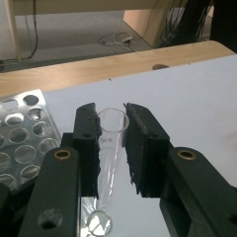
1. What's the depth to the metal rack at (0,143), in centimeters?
19.0 centimeters.
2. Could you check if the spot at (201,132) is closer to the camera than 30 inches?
Yes.
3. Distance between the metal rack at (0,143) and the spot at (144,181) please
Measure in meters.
0.161 meters.
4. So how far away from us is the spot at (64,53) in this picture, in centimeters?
164.8 centimeters.
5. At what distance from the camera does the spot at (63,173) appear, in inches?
2.5 inches.
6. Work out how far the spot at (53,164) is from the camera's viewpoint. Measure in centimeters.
6.7 centimeters.
